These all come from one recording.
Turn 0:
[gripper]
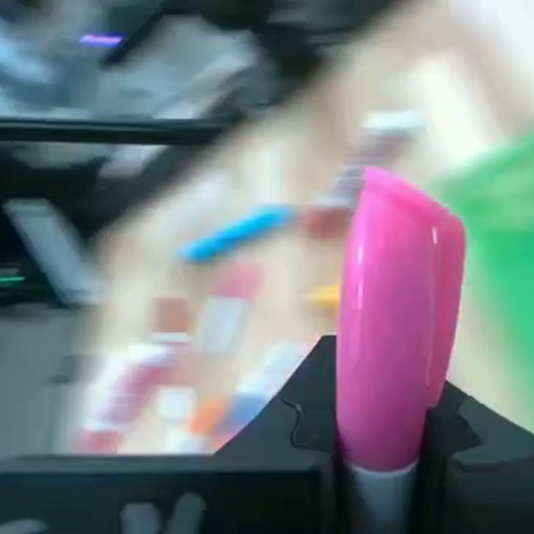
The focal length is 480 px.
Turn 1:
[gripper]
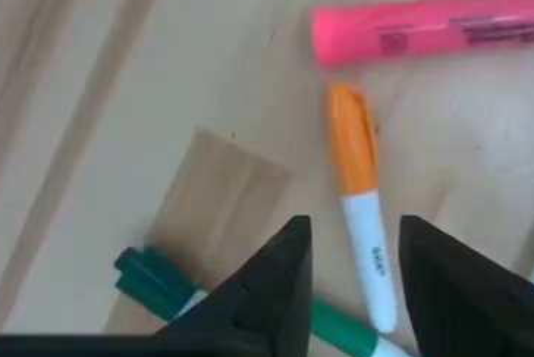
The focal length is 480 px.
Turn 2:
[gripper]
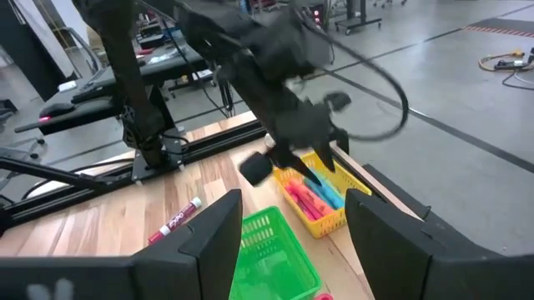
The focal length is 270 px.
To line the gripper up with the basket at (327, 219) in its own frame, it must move 17.9 cm down.
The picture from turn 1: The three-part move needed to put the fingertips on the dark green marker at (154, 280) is 6.3 cm to the left, 4.1 cm down and 3.8 cm forward.
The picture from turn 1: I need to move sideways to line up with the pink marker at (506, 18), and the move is 4.9 cm to the right.
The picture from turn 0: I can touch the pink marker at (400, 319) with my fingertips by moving 0.2 cm to the right, 2.7 cm up and 3.9 cm back.
